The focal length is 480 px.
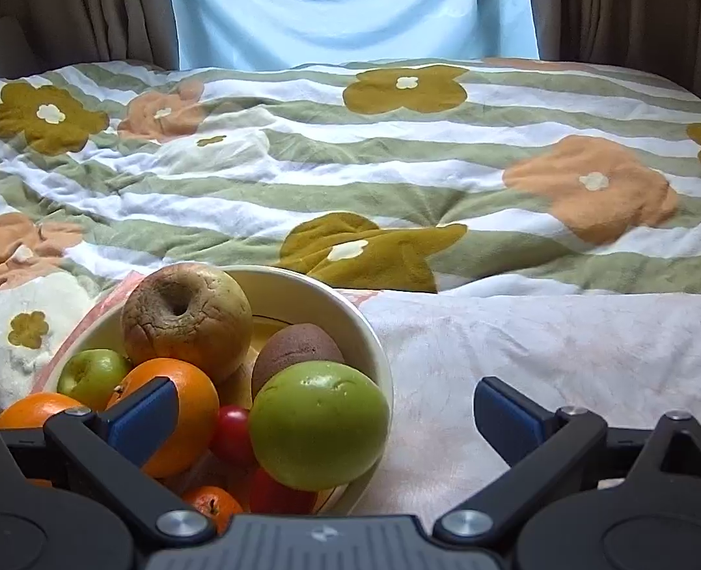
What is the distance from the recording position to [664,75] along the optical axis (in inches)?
43.06

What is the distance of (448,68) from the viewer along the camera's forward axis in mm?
1005

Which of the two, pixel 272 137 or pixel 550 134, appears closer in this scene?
pixel 550 134

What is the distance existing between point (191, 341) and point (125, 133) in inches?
39.10

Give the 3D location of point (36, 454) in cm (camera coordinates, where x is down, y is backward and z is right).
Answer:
(3.3, -7.4, -5.9)

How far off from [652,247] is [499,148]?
317 mm

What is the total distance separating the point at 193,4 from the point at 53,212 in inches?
35.61

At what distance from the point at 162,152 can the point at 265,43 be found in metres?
0.672

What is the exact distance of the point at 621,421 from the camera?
224 mm

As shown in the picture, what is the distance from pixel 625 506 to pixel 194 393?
0.585ft

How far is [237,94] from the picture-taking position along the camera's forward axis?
1016 mm

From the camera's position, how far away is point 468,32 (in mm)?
1300

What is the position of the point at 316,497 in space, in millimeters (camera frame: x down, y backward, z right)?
(94, -201, -14)

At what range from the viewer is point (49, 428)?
0.077 meters

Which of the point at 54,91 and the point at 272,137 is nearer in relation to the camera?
the point at 272,137

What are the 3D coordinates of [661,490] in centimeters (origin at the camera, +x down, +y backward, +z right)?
(3.2, -5.8, 4.8)

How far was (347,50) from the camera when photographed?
1.367 meters

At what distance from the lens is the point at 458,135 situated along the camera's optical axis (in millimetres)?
821

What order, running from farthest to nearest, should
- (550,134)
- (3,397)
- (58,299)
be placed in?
(550,134)
(58,299)
(3,397)

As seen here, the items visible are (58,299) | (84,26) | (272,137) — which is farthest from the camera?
(84,26)

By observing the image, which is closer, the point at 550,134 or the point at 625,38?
the point at 550,134

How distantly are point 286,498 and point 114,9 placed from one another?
59.77 inches

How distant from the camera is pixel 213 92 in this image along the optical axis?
1050 millimetres
